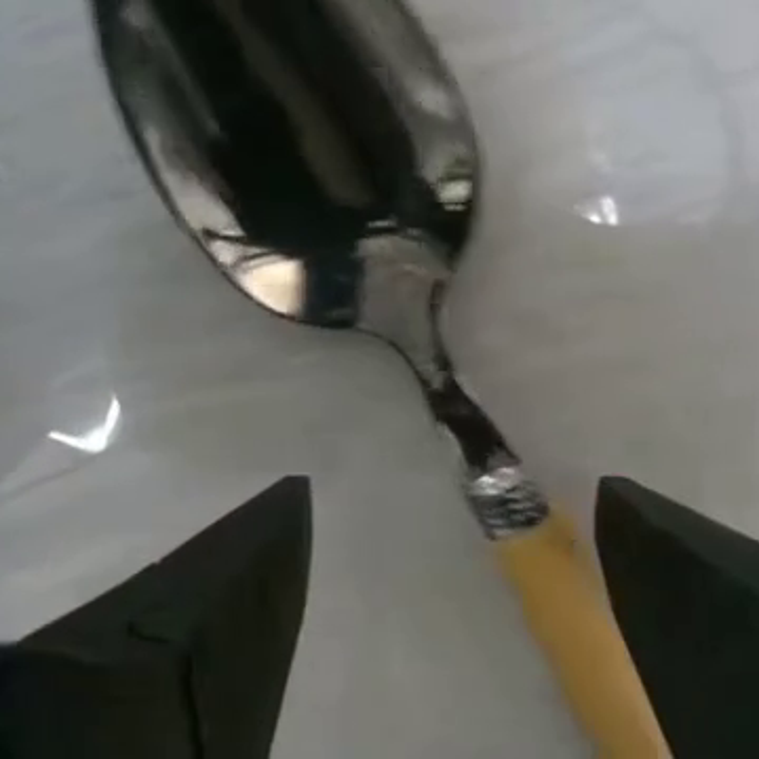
Prompt: Does the spoon at (344, 190) appear on the left or right relative to the tool tip?
Response: left

